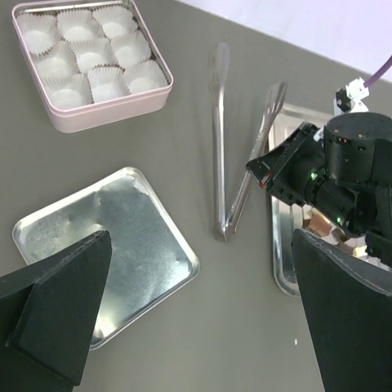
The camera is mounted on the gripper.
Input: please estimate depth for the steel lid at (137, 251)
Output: I'd estimate 437 millimeters.
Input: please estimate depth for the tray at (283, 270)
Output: I'd estimate 492 millimeters.
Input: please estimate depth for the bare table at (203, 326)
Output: I'd estimate 432 millimeters.
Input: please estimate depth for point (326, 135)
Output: I'd estimate 287 millimeters.
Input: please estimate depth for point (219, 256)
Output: I'd estimate 472 millimeters.
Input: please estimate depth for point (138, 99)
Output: I'd estimate 468 millimeters.
